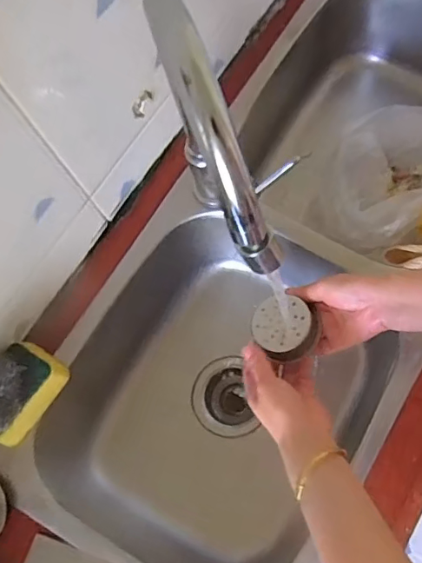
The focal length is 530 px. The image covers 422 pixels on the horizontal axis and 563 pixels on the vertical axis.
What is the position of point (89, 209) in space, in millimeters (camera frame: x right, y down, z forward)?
(-127, -77, 614)

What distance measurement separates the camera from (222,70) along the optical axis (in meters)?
0.699

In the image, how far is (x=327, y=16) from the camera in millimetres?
743

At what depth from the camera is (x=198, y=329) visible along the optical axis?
76.5 cm

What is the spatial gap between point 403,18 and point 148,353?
1.953 ft

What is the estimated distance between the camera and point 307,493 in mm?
407

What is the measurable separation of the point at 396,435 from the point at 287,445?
0.574 feet

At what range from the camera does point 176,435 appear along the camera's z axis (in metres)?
0.697

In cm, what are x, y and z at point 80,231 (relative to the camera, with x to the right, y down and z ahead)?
(-13.9, -5.4, 62.3)

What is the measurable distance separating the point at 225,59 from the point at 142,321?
361 mm

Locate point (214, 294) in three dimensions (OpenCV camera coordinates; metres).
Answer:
(0.013, 0.020, 0.777)

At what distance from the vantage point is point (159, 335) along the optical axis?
748 millimetres

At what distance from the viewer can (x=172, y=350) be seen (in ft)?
2.454

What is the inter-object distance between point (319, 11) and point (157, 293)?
455 mm

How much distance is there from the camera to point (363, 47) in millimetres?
792

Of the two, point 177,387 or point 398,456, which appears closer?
point 398,456

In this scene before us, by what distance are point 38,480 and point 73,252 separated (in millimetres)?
247

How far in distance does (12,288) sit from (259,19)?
466mm

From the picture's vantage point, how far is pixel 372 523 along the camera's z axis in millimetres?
382
